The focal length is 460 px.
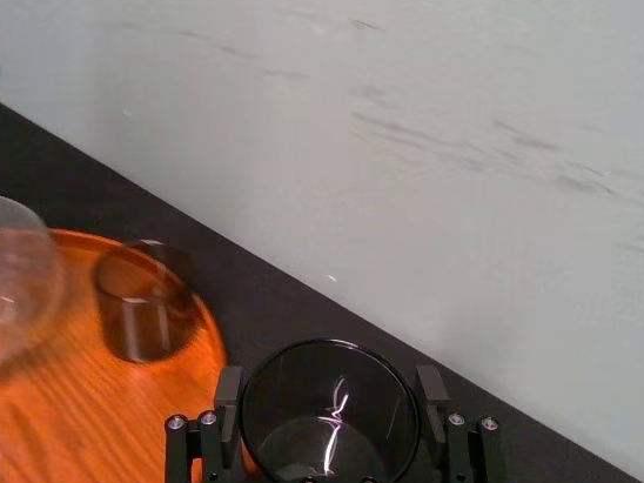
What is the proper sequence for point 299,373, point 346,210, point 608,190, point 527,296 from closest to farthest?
point 299,373 < point 608,190 < point 527,296 < point 346,210

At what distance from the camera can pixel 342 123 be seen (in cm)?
36.0

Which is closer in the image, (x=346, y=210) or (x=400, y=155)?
(x=400, y=155)

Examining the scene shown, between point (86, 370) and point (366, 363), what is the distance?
0.21 m

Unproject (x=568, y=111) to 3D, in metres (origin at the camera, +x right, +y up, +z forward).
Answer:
(0.143, 0.076, 0.270)

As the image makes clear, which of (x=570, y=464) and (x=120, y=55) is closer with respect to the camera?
(x=570, y=464)

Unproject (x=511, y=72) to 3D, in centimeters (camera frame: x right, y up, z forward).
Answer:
(11.4, 10.2, 28.0)

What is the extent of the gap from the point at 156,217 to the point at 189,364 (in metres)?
0.22

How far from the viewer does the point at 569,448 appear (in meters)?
0.32

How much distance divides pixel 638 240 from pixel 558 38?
12.6 centimetres

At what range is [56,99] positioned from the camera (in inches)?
23.50

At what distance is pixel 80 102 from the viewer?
566mm

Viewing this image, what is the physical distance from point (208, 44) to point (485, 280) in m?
0.31

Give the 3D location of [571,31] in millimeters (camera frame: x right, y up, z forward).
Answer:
(137, 116, 256)

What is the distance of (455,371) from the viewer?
0.37m

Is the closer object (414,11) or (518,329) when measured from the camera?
(414,11)

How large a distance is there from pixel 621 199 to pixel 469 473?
20.7 centimetres

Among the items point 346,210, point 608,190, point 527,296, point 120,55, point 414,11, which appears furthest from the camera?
point 120,55

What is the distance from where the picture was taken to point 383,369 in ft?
0.63

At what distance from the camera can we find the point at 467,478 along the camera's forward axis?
0.459 feet

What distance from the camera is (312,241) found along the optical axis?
0.42 m

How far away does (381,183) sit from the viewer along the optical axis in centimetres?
35.8
